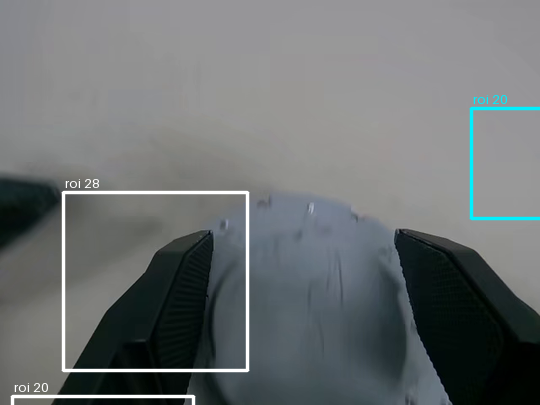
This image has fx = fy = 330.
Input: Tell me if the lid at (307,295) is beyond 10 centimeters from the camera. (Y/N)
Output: N
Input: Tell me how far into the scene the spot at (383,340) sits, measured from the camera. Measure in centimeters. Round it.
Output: It's about 8 centimeters away.
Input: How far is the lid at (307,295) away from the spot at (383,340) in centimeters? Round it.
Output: Best guess: 2 centimeters.
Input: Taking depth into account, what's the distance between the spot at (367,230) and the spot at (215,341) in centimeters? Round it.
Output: Roughly 5 centimeters in a straight line.
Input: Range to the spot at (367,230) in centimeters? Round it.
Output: About 10 centimeters from the camera.
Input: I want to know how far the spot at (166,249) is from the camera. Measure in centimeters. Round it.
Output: I'd estimate 8 centimeters.
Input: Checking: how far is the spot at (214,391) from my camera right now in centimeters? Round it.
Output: Looks like 8 centimeters.
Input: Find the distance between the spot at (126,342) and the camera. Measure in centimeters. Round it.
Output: Close to 6 centimeters.
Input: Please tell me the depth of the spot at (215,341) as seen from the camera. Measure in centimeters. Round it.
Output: It's 8 centimeters away.
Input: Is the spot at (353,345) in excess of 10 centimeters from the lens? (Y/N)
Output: N
